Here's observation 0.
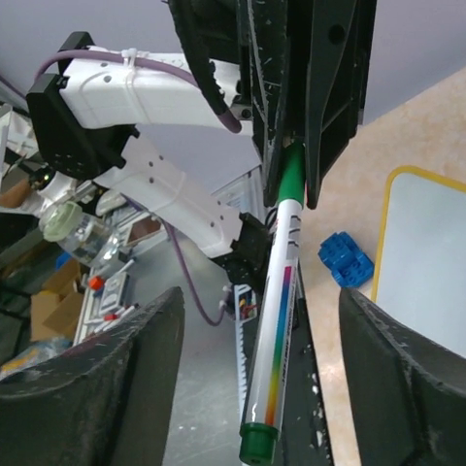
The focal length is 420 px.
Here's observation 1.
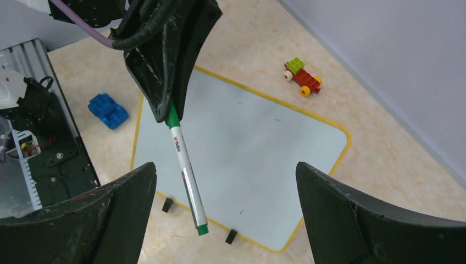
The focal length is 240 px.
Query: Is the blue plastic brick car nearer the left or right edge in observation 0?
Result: right
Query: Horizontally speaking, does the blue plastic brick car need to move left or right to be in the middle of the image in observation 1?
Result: right
